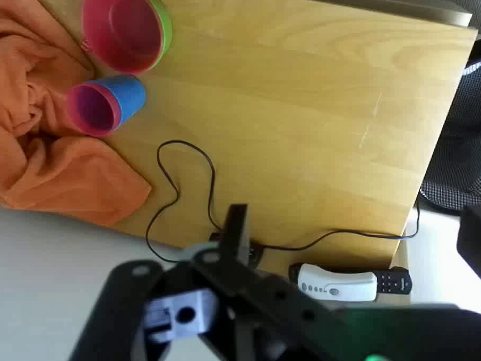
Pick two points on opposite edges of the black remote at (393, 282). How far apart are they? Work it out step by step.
True span ≈ 5.8 cm
Endpoints: (377, 285), (410, 279)
Span in pixels = sqrt((410 - 377)^2 + (285 - 279)^2) = 34 px
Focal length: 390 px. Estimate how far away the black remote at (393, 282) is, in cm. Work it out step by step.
Depth = focal length * true span / span in pixels = 390 * 5.8 / 34 = 66.5 cm
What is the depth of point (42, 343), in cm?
57.2
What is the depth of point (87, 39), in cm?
55.0
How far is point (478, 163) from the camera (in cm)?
98.8
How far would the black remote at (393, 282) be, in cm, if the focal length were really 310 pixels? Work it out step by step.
Depth = focal length * true span / span in pixels = 310 * 5.8 / 34 = 52.9 cm
